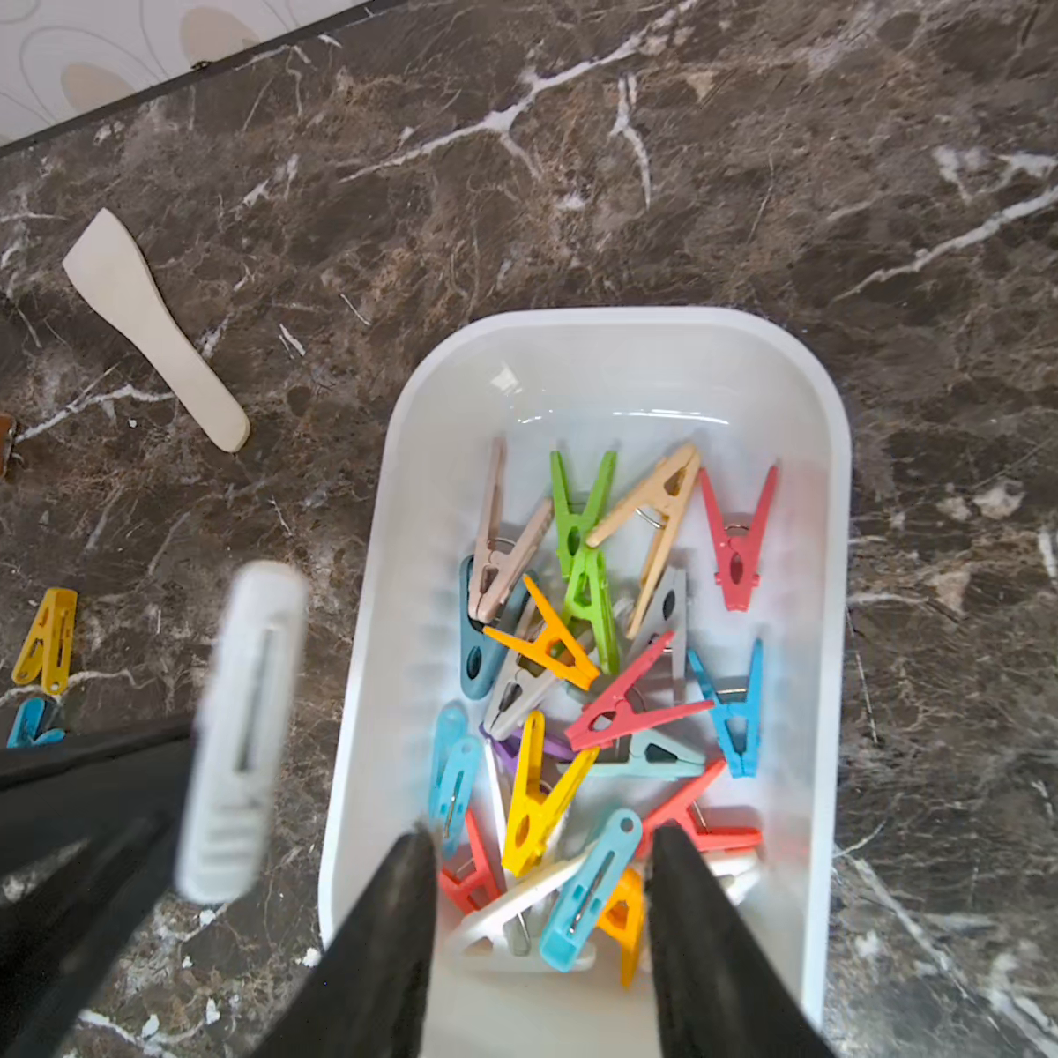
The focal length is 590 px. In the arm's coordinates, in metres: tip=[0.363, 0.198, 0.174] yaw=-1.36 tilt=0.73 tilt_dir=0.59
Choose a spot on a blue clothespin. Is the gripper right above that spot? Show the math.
Blue clothespin: at (585, 894)
Where the gripper would land: (657, 744)
Gap right in the picture: about -0.025 m
Gap up in the picture: about -0.047 m
Picture right, in the arm's axes = (cos(yaw), sin(yaw)) = (cos(-1.36), sin(-1.36)) = (0.209, -0.978)
Picture up, in the arm's axes = (-sin(yaw), cos(yaw)) = (0.978, 0.209)
Move = gap right * picture right + gap up * picture up = -0.025 * (0.209, -0.978) + (-0.047) * (0.978, 0.209) = (-0.051, 0.015) m
Target = tip + move = (0.363, 0.198) + (-0.051, 0.015) = (0.312, 0.213) m
Length of the move = sqrt((-0.051)^2 + 0.015^2) = 0.053 m
Lined up (within 0.02 m)? 0.053 >= 0.02, so no
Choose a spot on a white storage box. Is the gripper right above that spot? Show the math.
White storage box: at (574, 380)
Where the gripper would land: (657, 744)
Gap right in the picture: about -0.028 m
Gap up in the picture: about 0.137 m
Picture right, in the arm's axes = (cos(yaw), sin(yaw)) = (cos(-1.36), sin(-1.36)) = (0.209, -0.978)
Picture up, in the arm's axes = (-sin(yaw), cos(yaw)) = (0.978, 0.209)
Move = gap right * picture right + gap up * picture up = -0.028 * (0.209, -0.978) + 0.137 * (0.978, 0.209) = (0.128, 0.056) m
Target = tip + move = (0.363, 0.198) + (0.128, 0.056) = (0.491, 0.254) m
Length of the move = sqrt(0.128^2 + 0.056^2) = 0.140 m
Lined up (within 0.02 m)? 0.140 >= 0.02, so no
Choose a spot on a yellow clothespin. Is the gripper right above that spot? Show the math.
Yellow clothespin: at (45, 655)
Where the gripper would land: (657, 744)
Gap right in the picture: about -0.347 m
Gap up in the picture: about 0.030 m
Picture right, in the arm's axes = (cos(yaw), sin(yaw)) = (cos(-1.36), sin(-1.36)) = (0.209, -0.978)
Picture up, in the arm's axes = (-sin(yaw), cos(yaw)) = (0.978, 0.209)
Move = gap right * picture right + gap up * picture up = -0.347 * (0.209, -0.978) + 0.030 * (0.978, 0.209) = (-0.043, 0.346) m
Target = tip + move = (0.363, 0.198) + (-0.043, 0.346) = (0.320, 0.544) m
Length of the move = sqrt((-0.043)^2 + 0.346^2) = 0.349 m
Lined up (within 0.02 m)? 0.349 >= 0.02, so no
